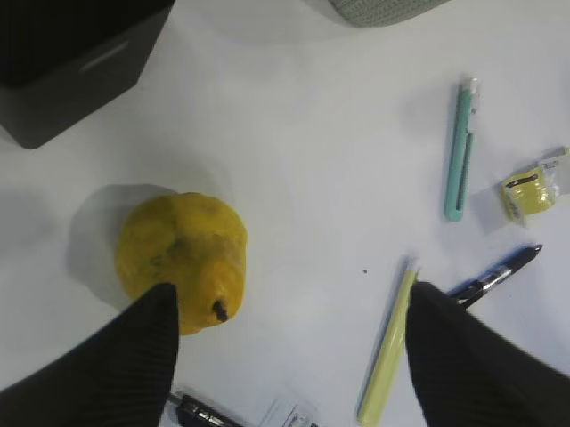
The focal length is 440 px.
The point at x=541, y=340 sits 0.400 metres from the camera.
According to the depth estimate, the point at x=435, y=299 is 0.106 metres from the camera.
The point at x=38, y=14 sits 0.144 metres from the camera.
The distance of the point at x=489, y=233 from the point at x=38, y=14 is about 0.362 metres.
